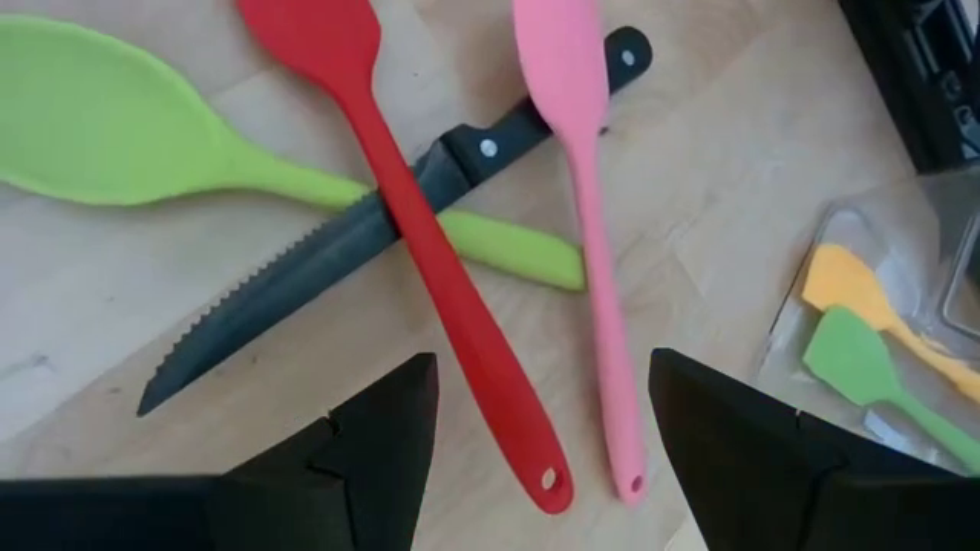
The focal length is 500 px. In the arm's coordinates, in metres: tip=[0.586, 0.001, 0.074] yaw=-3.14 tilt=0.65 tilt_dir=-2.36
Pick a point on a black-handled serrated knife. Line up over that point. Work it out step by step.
Black-handled serrated knife: pixel (345, 251)
Spot straight below the gripper: (464, 356)
Gap right in the image ~ -0.033 m
Gap up in the image ~ 0.031 m
Image right, in the arm's axes = (cos(yaw), sin(yaw)) = (cos(-3.14), sin(-3.14)) = (-1.000, -0.002)
Image up, in the arm's axes = (-sin(yaw), cos(yaw)) = (0.002, -1.000)
Move = gap right * image right + gap up * image up = -0.033 * (-1.000, -0.002) + 0.031 * (0.002, -1.000) = (0.033, -0.031) m
Target = tip + move = (0.586, 0.001) + (0.033, -0.031) = (0.619, -0.030) m
Distance to move = sqrt(0.033**2 + (-0.031)**2) = 0.045 m
Lined up already (within 0.02 m)? 0.045 >= 0.02, so no
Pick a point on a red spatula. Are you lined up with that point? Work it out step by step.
Red spatula: pixel (429, 262)
Spot straight below the gripper: (464, 356)
Gap right in the image ~ -0.009 m
Gap up in the image ~ 0.028 m
Image right, in the arm's axes = (cos(yaw), sin(yaw)) = (cos(-3.14), sin(-3.14)) = (-1.000, -0.002)
Image up, in the arm's axes = (-sin(yaw), cos(yaw)) = (0.002, -1.000)
Move = gap right * image right + gap up * image up = -0.009 * (-1.000, -0.002) + 0.028 * (0.002, -1.000) = (0.009, -0.028) m
Target = tip + move = (0.586, 0.001) + (0.009, -0.028) = (0.595, -0.027) m
Distance to move = sqrt(0.009**2 + (-0.028)**2) = 0.029 m
Lined up (within 0.02 m)? 0.029 >= 0.02, so no
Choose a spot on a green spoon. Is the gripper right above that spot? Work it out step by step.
Green spoon: pixel (138, 130)
Spot straight below the gripper: (464, 356)
Gap right in the image ~ -0.085 m
Gap up in the image ~ 0.060 m
Image right, in the arm's axes = (cos(yaw), sin(yaw)) = (cos(-3.14), sin(-3.14)) = (-1.000, -0.002)
Image up, in the arm's axes = (-sin(yaw), cos(yaw)) = (0.002, -1.000)
Move = gap right * image right + gap up * image up = -0.085 * (-1.000, -0.002) + 0.060 * (0.002, -1.000) = (0.085, -0.060) m
Target = tip + move = (0.586, 0.001) + (0.085, -0.060) = (0.671, -0.059) m
Distance to move = sqrt(0.085**2 + (-0.060)**2) = 0.104 m
Lined up (within 0.02 m)? 0.104 >= 0.02, so no
